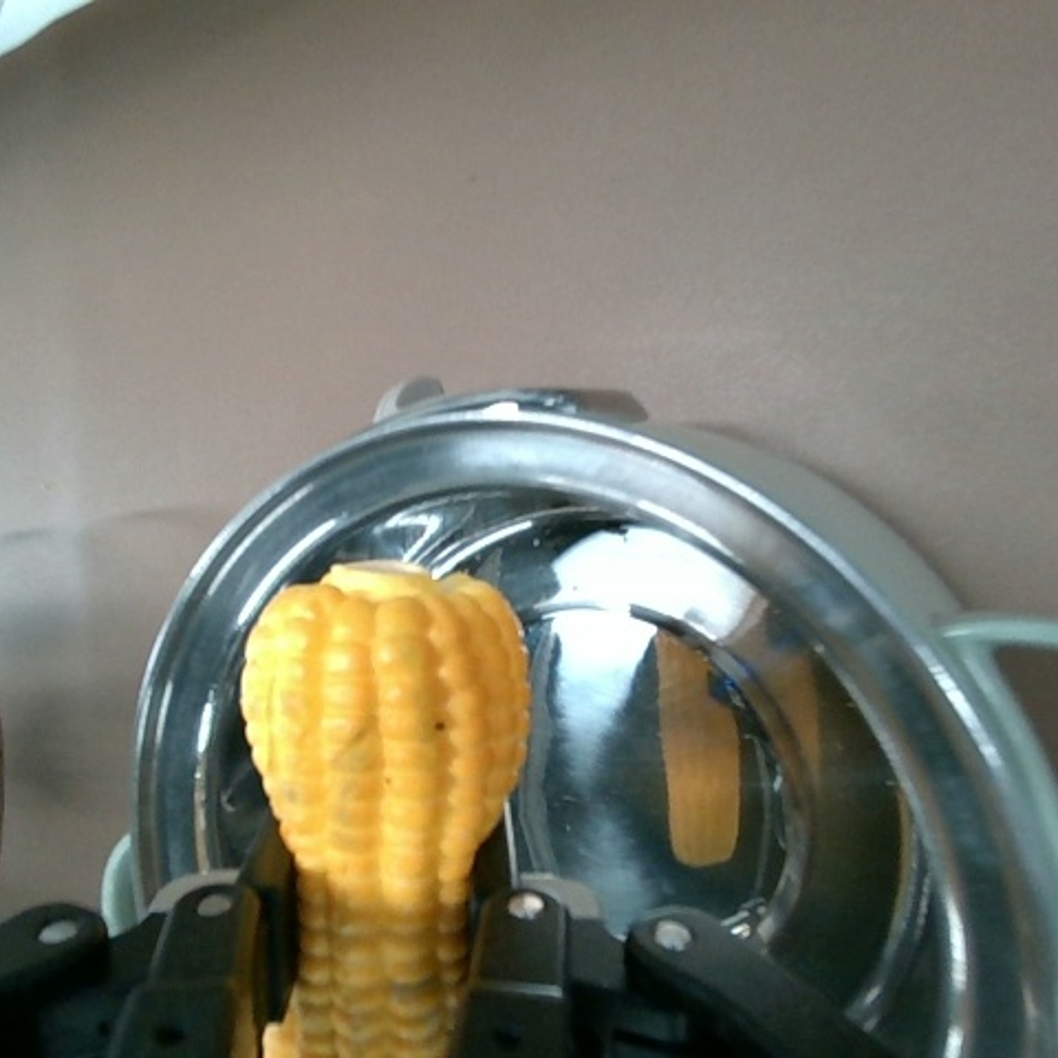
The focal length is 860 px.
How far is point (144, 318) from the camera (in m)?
0.45
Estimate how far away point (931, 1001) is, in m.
0.17
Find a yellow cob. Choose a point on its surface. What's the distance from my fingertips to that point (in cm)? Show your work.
Where the fingertips would meet: at (397, 843), depth ≈ 16.4 cm
Yellow cob: at (386, 684), depth ≈ 12.0 cm
Forward = object depth - fingertip depth = 12.0 - 16.4 = -4.4 cm
Right of the fingertips ≈ 0.1 cm
Down from the fingertips ≈ -3.8 cm
Total distance = sqrt(forward^2 + right^2 + down^2) = sqrt((-4.4)^2 + 0.1^2 + (-3.8)^2) = 5.8 cm
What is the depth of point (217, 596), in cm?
24.7
